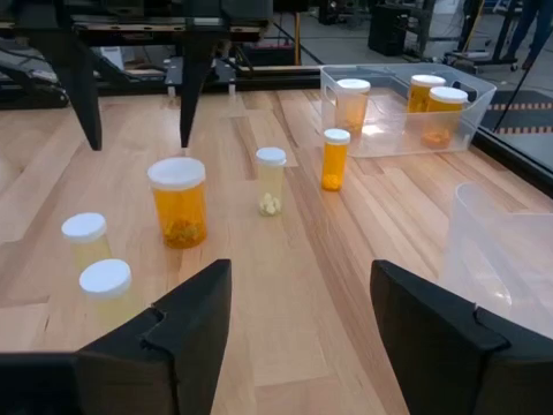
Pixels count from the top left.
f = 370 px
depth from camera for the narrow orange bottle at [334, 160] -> 0.39 m.
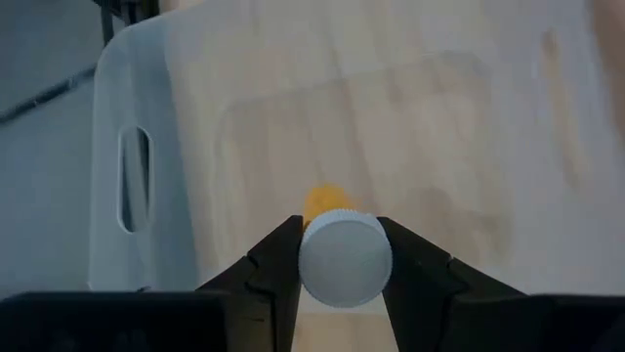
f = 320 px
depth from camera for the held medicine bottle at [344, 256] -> 0.08 m.
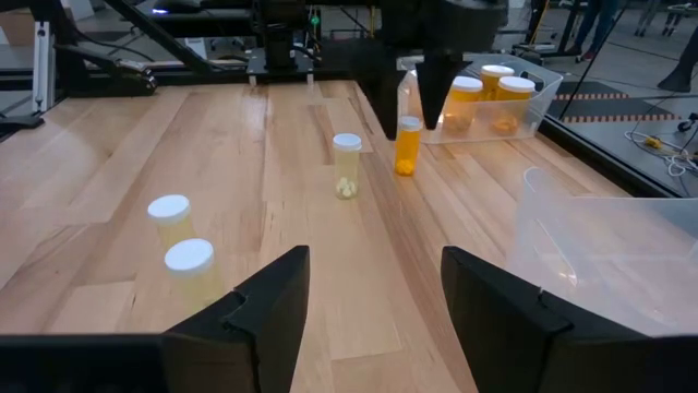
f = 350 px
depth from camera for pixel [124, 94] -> 0.61 m.
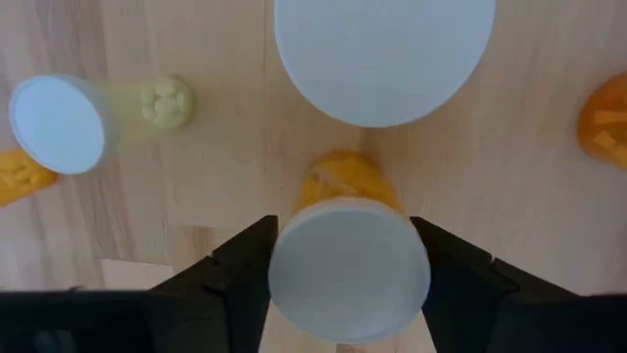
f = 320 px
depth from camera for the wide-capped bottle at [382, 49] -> 0.07 m.
